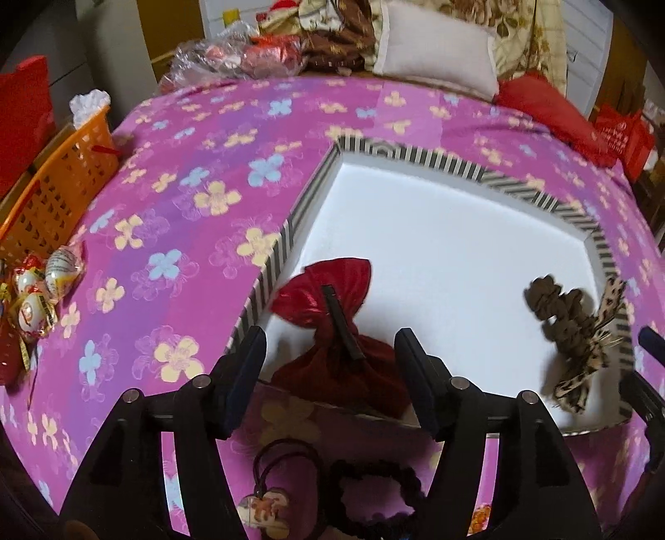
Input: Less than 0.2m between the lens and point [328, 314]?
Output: Yes
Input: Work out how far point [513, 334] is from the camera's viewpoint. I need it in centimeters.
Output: Roughly 15.5cm
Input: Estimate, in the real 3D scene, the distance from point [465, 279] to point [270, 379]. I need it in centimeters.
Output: Roughly 15.9cm
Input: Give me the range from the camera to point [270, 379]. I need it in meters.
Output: Roughly 0.147m
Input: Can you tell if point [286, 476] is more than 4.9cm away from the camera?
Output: Yes
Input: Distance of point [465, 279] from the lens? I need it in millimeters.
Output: Roughly 180mm
